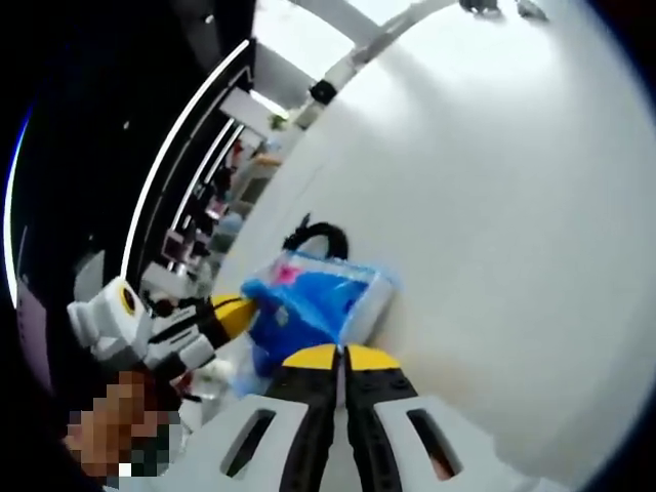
- closer: point [384, 115] or the bag at pixel [308, 295]: bag at pixel [308, 295]
- point [293, 390] depth from viewpoint (m): 0.065
- depth of point [472, 213] (m): 0.127
- lens-to-point [394, 151] distance (m): 0.239
- 3D dist the bag at pixel [308, 295] to point [384, 115] (m): 0.317
- point [337, 223] vs point [179, 290] nearer: point [337, 223]
- line length point [445, 162] to point [179, 290] (m): 5.842
- point [445, 162] distance from viewpoint (m): 0.165
